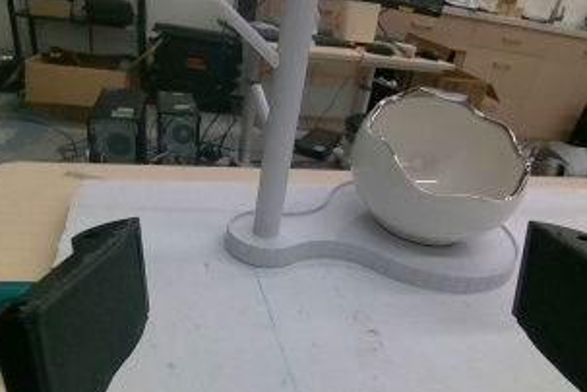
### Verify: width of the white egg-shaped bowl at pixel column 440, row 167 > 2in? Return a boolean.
true

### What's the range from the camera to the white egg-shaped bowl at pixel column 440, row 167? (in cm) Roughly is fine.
39

